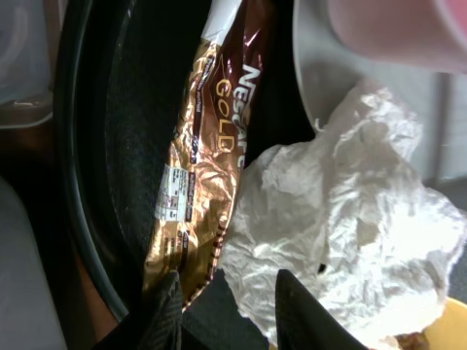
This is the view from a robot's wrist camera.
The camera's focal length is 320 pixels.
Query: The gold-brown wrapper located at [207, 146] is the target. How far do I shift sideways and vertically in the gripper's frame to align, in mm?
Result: 9 mm left, 24 mm up
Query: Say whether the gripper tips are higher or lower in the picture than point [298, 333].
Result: Higher
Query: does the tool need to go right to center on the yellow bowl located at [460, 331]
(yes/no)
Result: Yes
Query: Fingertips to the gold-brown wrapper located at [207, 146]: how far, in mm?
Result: 62 mm
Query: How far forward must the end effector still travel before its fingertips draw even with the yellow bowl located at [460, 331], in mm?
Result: 39 mm
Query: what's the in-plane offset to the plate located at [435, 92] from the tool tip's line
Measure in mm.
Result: 106 mm right, 40 mm up
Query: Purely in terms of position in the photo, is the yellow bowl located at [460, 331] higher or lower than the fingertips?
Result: Lower
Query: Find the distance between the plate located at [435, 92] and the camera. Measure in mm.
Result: 162 mm
